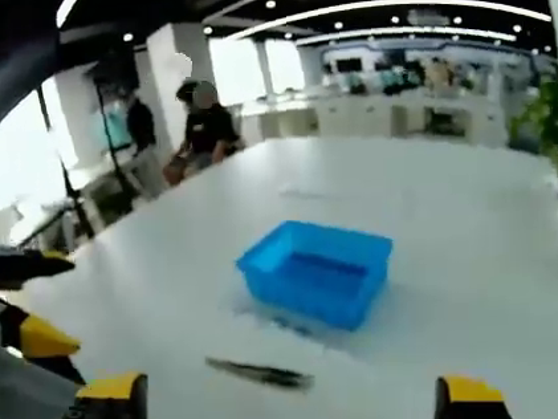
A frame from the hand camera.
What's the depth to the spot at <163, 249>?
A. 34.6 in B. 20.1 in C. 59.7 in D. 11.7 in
B
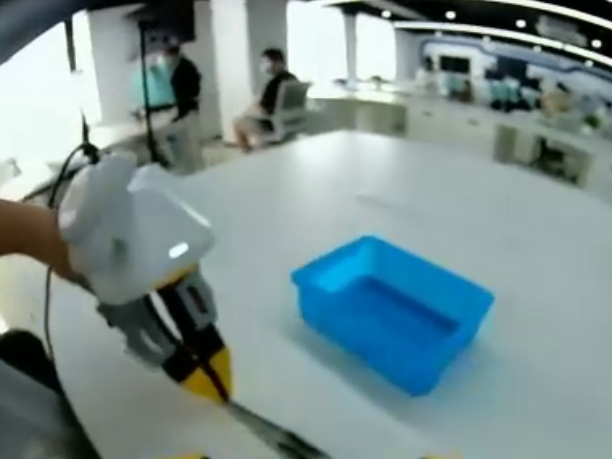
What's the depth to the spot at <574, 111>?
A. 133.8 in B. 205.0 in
A
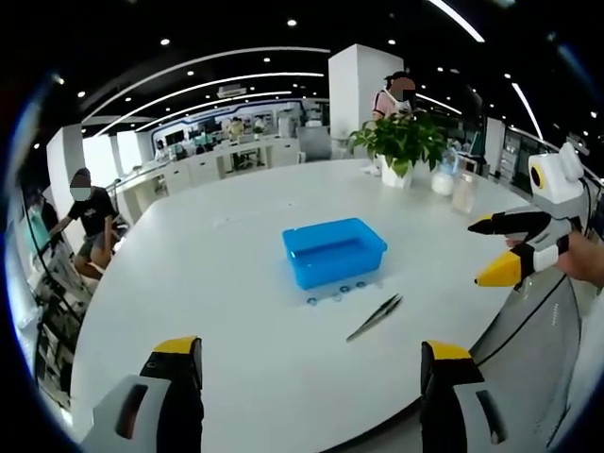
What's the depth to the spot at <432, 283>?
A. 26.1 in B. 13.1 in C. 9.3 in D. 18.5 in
B
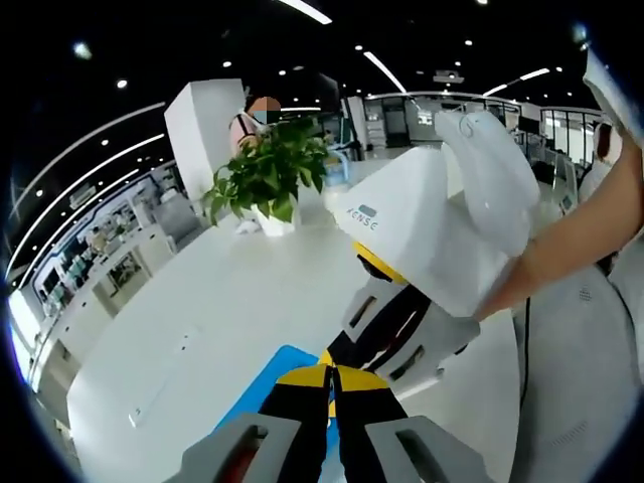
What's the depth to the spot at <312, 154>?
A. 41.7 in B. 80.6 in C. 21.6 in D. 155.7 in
C
